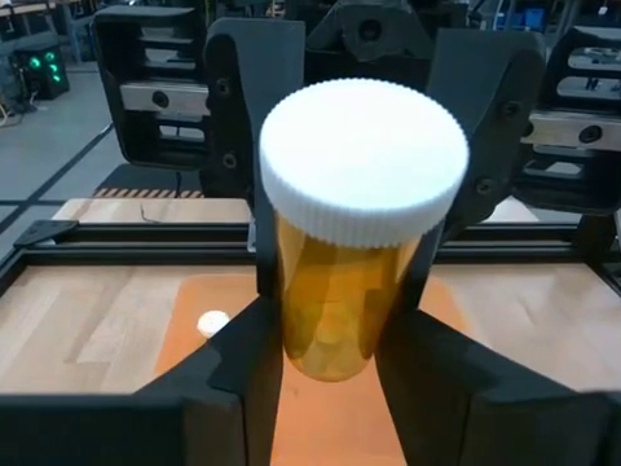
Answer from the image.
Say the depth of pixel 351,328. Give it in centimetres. 7.5 cm.
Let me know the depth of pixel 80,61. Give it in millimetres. 4947 mm.
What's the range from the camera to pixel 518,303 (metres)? 0.483 m.
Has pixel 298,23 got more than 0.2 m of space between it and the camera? No.
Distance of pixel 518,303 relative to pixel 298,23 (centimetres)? 46.0 cm.
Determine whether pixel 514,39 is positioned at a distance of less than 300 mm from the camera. Yes.
